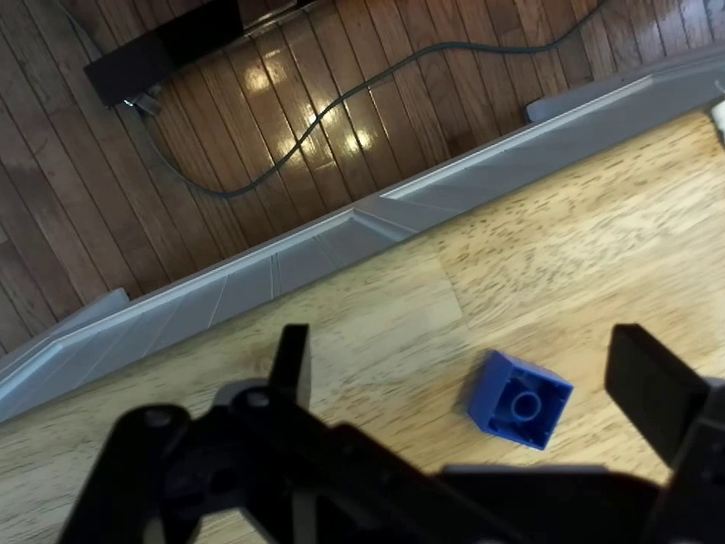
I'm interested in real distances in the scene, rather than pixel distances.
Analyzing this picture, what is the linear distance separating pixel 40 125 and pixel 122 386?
1.021m

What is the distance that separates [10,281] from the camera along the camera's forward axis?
1.108 metres

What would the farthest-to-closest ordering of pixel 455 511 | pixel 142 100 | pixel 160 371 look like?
pixel 142 100 → pixel 160 371 → pixel 455 511

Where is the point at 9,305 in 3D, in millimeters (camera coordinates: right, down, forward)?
(-716, 68, 1117)

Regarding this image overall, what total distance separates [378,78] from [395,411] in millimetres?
995

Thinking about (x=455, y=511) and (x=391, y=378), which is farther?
(x=391, y=378)

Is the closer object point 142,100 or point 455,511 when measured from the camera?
point 455,511

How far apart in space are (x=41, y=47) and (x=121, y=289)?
1.539 ft

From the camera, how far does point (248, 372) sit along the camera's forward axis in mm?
236

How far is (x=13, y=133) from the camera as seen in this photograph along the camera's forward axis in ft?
3.442

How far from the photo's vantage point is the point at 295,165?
1.138 m

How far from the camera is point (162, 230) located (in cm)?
112.4

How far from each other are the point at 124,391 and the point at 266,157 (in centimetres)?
94.2

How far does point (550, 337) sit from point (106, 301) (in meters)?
0.954

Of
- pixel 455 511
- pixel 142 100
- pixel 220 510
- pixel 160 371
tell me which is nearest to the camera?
pixel 455 511

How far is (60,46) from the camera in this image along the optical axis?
3.351 feet

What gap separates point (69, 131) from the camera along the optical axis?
1.061 meters

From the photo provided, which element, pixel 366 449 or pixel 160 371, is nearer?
pixel 366 449

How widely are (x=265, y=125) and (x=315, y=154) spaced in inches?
4.49

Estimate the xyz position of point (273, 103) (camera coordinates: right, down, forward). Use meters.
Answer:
(-0.177, -0.335, 1.105)

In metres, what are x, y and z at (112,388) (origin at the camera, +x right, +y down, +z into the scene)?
(-0.105, 0.049, 0.232)

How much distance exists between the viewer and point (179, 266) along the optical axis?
1143 mm

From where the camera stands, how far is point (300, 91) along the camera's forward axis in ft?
3.637
